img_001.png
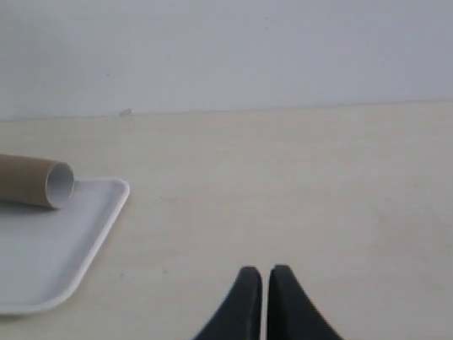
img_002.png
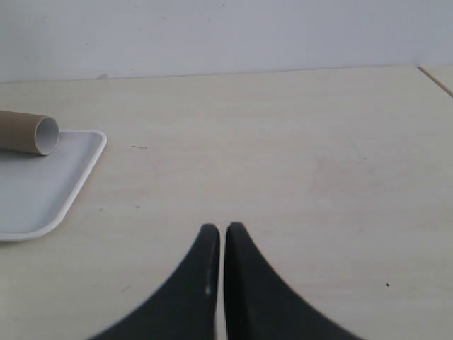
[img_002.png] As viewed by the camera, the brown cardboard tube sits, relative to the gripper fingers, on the left.
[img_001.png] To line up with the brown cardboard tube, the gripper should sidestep left.
